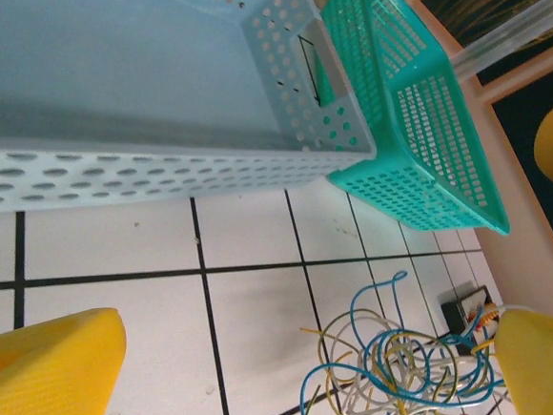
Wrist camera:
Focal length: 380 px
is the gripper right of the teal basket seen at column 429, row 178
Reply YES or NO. NO
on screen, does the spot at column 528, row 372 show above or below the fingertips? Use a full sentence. In the 2D image, the spot at column 528, row 372 is below the fingertips.
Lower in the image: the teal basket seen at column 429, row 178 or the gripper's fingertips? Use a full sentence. The gripper's fingertips are lower in the image.
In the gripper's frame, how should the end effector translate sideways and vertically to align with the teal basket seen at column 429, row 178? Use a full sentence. Move the gripper 0.107 meters to the right and 0.064 meters down.
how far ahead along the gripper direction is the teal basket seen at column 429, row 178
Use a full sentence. Measured along the approach axis, the fingertips are short of the teal basket seen at column 429, row 178 by 0.231 meters.
